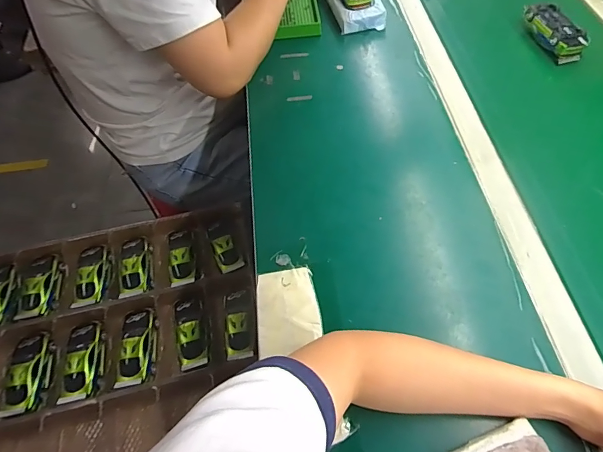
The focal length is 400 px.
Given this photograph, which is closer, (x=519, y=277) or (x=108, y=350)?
(x=519, y=277)

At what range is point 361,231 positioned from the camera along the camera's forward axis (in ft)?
1.621

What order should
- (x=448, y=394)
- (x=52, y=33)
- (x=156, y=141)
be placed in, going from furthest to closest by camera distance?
1. (x=156, y=141)
2. (x=52, y=33)
3. (x=448, y=394)

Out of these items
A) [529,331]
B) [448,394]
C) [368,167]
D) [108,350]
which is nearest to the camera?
[448,394]

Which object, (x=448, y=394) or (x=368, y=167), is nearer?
(x=448, y=394)

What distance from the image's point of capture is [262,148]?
580 mm

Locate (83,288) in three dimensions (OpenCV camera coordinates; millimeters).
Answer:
(-385, 112, 746)

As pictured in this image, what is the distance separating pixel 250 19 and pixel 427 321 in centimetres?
50.0

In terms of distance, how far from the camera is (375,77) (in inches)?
25.41

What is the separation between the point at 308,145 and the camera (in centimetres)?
58.4

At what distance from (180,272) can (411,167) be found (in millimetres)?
448

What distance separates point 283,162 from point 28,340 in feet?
1.764

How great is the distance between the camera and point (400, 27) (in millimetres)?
718

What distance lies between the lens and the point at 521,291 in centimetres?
42.7

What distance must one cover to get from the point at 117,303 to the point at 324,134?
0.452 meters

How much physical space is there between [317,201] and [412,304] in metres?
0.178

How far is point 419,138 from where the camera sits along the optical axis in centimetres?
56.8

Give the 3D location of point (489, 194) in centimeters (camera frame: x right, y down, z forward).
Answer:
(24.3, -4.1, 50.0)

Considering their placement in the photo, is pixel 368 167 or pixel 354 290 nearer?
pixel 354 290

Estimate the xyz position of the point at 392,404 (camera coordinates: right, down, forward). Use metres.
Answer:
(0.081, 0.157, 0.347)

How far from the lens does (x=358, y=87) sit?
2.089ft

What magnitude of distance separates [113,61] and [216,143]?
8.72 inches

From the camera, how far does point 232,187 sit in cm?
83.9
